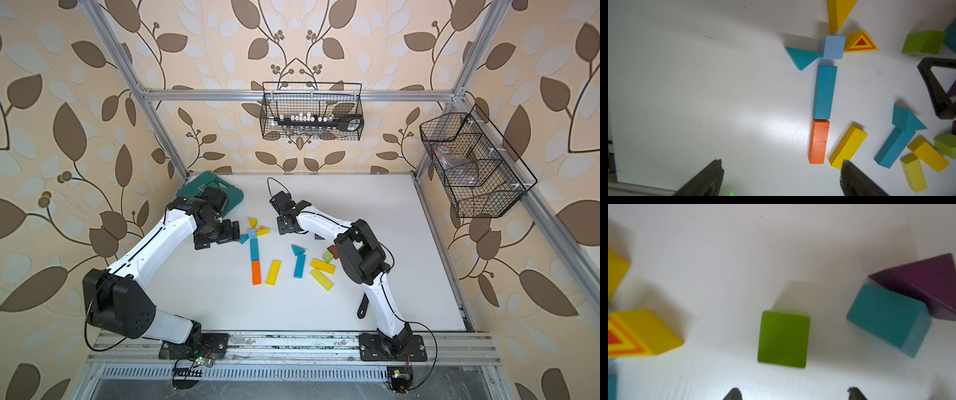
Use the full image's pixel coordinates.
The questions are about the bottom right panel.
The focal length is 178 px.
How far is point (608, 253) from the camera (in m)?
0.128
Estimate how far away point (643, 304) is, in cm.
13.6
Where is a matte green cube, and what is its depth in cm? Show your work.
Position in the image: (783, 339)
Edges: (759, 335), (808, 341)
Span in pixels = √((808 - 759)² + (341 - 335)²) = 49 px
Real span ≈ 3.0 cm
Depth = focal length × real span / span in pixels = 178 × 3.0 / 49 = 10.9 cm
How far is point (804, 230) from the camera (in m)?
0.137
